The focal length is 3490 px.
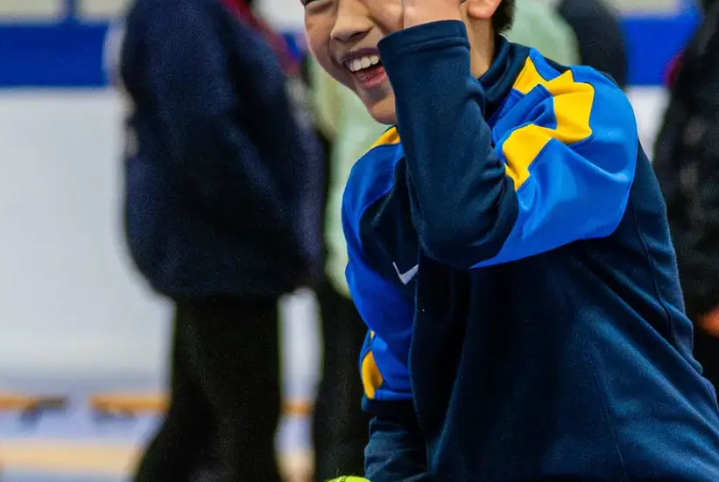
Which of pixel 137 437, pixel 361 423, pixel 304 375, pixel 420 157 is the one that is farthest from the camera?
pixel 304 375

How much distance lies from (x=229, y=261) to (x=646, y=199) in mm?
3974

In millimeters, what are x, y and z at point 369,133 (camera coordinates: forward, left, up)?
(7157, -20, 221)

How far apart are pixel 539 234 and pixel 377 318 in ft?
1.38

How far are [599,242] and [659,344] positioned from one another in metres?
0.10

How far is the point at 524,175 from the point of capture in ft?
9.46

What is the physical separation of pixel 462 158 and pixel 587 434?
0.40 meters

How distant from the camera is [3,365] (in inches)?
793

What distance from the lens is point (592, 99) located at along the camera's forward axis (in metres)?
3.03

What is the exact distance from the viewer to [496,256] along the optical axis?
2.81 m

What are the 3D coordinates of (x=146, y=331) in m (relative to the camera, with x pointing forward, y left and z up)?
(20.24, 1.23, -0.52)

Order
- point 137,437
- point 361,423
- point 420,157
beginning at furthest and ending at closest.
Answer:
point 137,437
point 361,423
point 420,157

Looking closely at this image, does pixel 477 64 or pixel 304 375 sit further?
pixel 304 375

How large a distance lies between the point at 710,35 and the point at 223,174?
102 centimetres

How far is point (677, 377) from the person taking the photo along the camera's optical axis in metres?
3.08

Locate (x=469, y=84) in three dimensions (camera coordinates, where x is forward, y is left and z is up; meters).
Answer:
(2.70, -0.09, 0.12)

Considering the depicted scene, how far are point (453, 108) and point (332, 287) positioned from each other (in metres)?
5.13

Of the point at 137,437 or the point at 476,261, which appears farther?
the point at 137,437

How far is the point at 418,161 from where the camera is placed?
8.79 ft

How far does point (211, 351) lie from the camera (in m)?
7.03

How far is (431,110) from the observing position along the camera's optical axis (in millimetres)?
2663

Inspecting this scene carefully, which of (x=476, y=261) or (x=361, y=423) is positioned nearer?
(x=476, y=261)

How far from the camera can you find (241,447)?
23.2 feet
